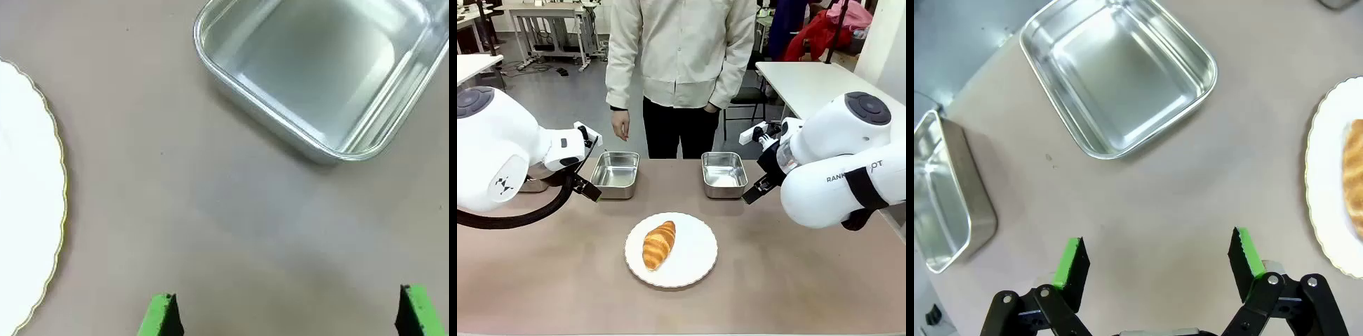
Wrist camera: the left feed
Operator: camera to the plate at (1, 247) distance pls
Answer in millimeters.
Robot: 234
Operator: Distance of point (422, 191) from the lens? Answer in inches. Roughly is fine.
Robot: 10
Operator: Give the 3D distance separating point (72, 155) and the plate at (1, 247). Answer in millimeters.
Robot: 79
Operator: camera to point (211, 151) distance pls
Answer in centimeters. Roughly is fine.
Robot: 26
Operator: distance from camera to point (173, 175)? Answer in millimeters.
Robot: 254
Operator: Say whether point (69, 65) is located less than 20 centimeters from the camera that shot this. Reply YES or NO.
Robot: NO
